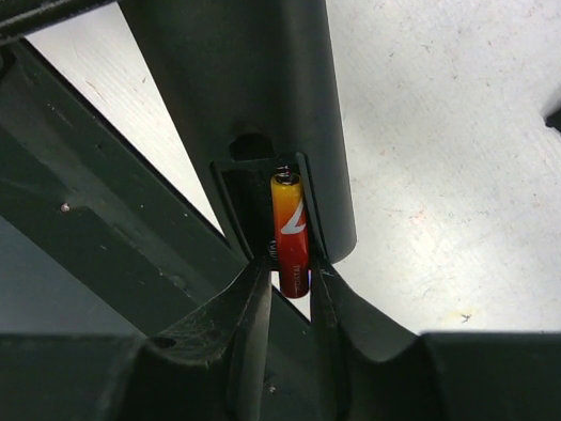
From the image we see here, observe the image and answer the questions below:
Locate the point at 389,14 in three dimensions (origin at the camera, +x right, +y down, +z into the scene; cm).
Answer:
(6.1, -11.0, 23.3)

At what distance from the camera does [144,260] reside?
346 millimetres

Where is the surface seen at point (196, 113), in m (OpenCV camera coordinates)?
(-0.022, -0.025, 0.109)

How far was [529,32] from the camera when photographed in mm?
225

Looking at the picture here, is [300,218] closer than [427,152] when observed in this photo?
Yes

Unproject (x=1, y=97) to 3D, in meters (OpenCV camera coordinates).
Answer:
(-0.193, -0.078, 0.295)

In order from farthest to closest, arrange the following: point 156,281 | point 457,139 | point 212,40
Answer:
point 156,281 → point 457,139 → point 212,40

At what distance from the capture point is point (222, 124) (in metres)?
0.109

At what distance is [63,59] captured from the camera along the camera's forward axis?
0.905 feet

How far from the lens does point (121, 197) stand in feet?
1.052

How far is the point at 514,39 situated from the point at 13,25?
0.242 metres

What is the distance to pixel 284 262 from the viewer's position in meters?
0.140

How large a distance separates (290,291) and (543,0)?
20.8 cm

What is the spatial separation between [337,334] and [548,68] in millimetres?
235

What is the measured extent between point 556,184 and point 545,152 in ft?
0.082

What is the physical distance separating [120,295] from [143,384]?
36.2 centimetres

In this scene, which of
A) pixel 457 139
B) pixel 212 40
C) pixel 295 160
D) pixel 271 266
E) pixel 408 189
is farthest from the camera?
pixel 408 189

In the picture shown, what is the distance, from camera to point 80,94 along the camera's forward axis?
0.286m

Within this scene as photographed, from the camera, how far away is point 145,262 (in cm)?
34.8

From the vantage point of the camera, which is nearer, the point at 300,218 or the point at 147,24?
the point at 147,24

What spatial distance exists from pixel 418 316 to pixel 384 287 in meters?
0.041

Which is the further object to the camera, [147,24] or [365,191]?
[365,191]

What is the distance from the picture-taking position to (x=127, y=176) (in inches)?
12.27
